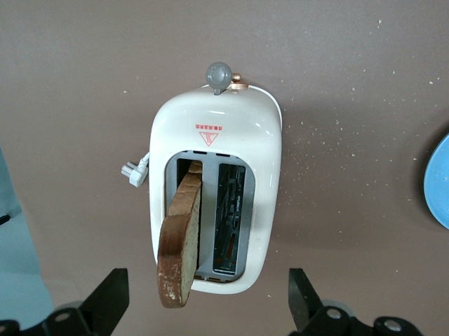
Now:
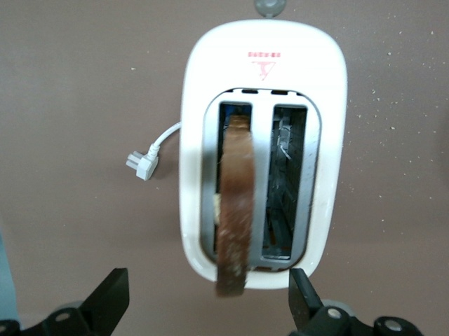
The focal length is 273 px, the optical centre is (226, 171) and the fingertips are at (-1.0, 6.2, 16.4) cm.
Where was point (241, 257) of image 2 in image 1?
[174, 289]
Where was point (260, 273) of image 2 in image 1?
[212, 282]
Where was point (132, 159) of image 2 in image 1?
[126, 170]
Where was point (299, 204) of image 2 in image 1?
[240, 236]
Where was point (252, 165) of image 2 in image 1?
[184, 227]
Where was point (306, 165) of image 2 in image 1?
[245, 209]
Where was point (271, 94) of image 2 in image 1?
[216, 155]
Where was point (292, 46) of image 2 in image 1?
[231, 121]
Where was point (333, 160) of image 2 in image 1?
[266, 207]
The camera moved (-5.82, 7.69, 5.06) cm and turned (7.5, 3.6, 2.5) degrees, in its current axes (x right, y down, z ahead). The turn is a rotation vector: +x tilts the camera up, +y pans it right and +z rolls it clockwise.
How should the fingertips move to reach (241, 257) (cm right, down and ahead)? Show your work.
Match in image 1: (174, 289)
Lens distortion: small
With the camera's turn undone = (174, 289) rotated by (-7.5, -3.6, -2.5) degrees = (158, 339)
Shift in x = 158 - 241 = -83 px
Pixels from centre = 158 - 226 = -68 px
Depth = (focal length * move right - pixels from centre * move ahead) / shift = (273 * (-5.82) - (-68) * 5.06) / (-83) = (-1588.86 - (-344.08)) / (-83) = -1244.78 / (-83) = 15.0 cm
Right of the camera = (x - centre x) * depth / focal length = (241 - 226) * 15.0 / 273 = 0.8 cm
Down from the camera = (y - centre y) * depth / focal length = (257 - 171) * 15.0 / 273 = 4.7 cm
Offset = (right, down, depth) - fingertips = (0.8, 4.7, 15.0) - (-1.0, 6.2, 16.4) = (1.8, -1.5, -1.4) cm
Is that point where the fingertips would close? maybe
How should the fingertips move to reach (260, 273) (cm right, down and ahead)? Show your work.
Match in image 1: (212, 282)
Lens distortion: small
With the camera's turn undone = (212, 282) rotated by (-7.5, -3.6, -2.5) degrees = (199, 328)
Shift in x = 199 - 260 = -61 px
Pixels from centre = 199 - 226 = -27 px
Depth = (focal length * move right - pixels from centre * move ahead) / shift = (273 * (-5.82) - (-27) * 5.06) / (-61) = (-1588.86 - (-136.62)) / (-61) = -1452.24 / (-61) = 23.8 cm
Right of the camera = (x - centre x) * depth / focal length = (260 - 226) * 23.8 / 273 = 3.0 cm
Down from the camera = (y - centre y) * depth / focal length = (273 - 171) * 23.8 / 273 = 8.9 cm
Offset = (right, down, depth) - fingertips = (3.0, 8.9, 23.8) - (-1.0, 6.2, 16.4) = (4.0, 2.7, 7.4) cm
Is that point where the fingertips would close? no
